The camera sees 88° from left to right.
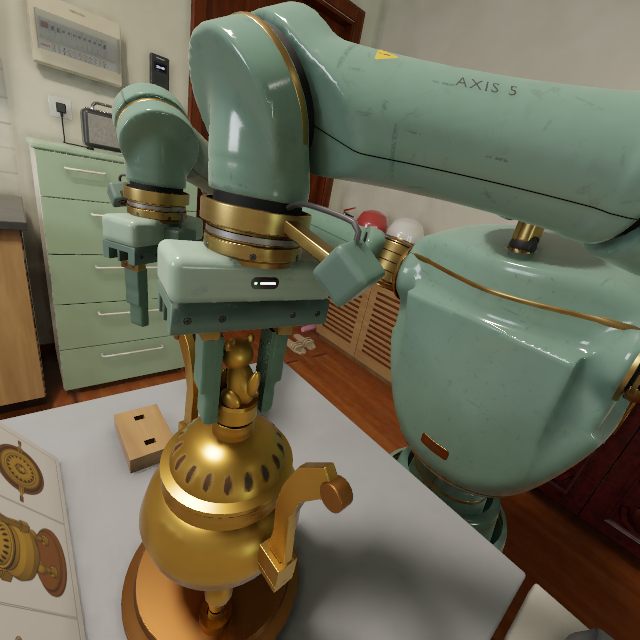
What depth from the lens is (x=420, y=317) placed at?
0.602 m

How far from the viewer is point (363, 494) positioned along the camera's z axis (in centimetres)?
47.6

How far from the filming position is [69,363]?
1550 millimetres

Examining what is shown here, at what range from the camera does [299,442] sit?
54.7 cm

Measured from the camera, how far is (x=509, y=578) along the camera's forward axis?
0.404 meters

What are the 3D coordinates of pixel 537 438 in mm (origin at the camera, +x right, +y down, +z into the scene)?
(331, 181, 500)

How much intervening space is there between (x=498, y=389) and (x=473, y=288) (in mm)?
165

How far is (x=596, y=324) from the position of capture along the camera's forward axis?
0.424 metres

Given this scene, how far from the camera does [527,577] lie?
1.215 m

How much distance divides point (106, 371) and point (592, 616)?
2234mm

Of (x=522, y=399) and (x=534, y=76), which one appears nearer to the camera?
(x=522, y=399)

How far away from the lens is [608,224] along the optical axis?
15.5 centimetres

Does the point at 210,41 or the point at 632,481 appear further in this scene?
the point at 632,481

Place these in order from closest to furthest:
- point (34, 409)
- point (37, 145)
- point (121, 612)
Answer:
point (121, 612)
point (37, 145)
point (34, 409)

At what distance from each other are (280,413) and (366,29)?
2.823 m

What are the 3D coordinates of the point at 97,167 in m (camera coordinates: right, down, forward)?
(-0.896, -0.614, 1.323)

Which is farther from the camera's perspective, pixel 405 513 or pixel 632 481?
pixel 632 481

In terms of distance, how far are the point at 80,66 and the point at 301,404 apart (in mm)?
1826

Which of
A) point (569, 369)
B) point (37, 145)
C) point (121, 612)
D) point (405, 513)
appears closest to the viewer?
point (121, 612)

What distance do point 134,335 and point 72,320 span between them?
0.899 feet

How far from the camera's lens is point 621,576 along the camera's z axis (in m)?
1.291

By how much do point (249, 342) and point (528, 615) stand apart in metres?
0.443

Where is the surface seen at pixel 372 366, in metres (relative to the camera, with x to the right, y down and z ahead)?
(0.370, 0.327, 2.311)
